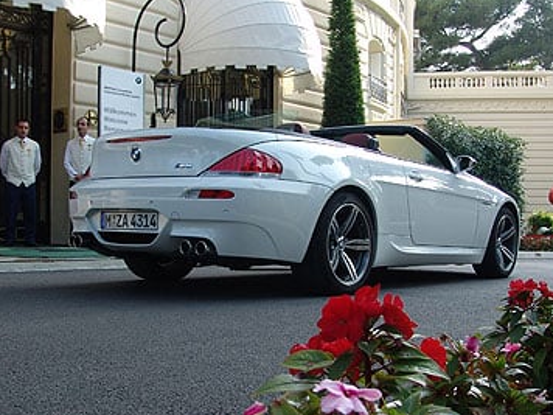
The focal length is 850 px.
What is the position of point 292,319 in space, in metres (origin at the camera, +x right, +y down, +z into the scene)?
(0.09, 0.64, 4.85)

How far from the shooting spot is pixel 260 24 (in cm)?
1445

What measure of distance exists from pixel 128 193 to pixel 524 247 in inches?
734

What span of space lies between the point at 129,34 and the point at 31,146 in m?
2.94

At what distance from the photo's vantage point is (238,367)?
3.43 metres

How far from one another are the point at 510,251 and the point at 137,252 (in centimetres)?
434

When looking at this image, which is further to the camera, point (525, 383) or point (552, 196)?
point (552, 196)

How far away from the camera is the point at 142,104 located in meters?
12.8

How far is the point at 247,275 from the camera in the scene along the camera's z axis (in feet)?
26.7

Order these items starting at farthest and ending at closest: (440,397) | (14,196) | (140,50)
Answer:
(140,50), (14,196), (440,397)

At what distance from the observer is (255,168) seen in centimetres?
565

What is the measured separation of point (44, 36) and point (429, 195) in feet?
28.4

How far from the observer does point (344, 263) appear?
6.15m

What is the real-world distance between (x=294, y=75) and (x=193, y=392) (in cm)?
1467

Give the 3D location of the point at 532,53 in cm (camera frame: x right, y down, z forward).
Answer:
(1351, -812, 4525)

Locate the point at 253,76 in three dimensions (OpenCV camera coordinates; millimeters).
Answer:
(-445, -2578, 16938)

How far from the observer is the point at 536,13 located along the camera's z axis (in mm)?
45865

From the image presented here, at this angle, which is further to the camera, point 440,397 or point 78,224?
point 78,224

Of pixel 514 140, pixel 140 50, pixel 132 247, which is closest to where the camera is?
pixel 132 247

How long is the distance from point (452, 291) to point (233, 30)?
854cm

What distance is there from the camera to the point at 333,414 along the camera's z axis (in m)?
1.36

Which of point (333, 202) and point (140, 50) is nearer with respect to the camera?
point (333, 202)

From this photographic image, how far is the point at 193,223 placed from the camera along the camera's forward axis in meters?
5.57
